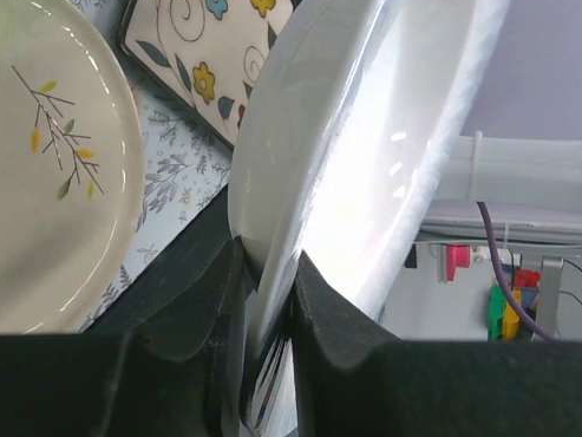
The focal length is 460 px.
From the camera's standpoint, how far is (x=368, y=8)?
94 millimetres

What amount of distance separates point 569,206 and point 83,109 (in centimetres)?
41.9

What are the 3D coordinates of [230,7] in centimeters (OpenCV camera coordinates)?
(-5.5, -19.4, 41.3)

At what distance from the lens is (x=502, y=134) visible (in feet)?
2.371

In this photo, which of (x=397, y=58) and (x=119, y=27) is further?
(x=119, y=27)

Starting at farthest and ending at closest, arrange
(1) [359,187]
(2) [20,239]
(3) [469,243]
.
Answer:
1. (3) [469,243]
2. (2) [20,239]
3. (1) [359,187]

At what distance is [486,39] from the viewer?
197 mm

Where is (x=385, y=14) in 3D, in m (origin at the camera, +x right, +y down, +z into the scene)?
(0.020, -0.044, 0.098)

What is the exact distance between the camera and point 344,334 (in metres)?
0.078

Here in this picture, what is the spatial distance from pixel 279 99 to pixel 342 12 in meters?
0.028

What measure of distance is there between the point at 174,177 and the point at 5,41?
16.4 centimetres

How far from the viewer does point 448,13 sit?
179 mm

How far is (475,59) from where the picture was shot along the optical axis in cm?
20.5

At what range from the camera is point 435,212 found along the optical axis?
801 mm

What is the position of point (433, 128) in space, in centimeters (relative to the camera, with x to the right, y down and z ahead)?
(6.9, -4.4, 22.5)

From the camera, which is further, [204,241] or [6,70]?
[204,241]

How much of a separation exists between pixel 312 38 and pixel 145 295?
0.276m

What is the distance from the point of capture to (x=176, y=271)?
38.4 cm

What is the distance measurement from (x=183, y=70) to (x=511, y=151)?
1.014ft

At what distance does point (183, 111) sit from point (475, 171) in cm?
27.8

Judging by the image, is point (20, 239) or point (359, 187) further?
point (20, 239)

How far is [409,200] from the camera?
23.9cm

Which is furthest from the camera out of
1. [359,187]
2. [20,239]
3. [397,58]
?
[20,239]
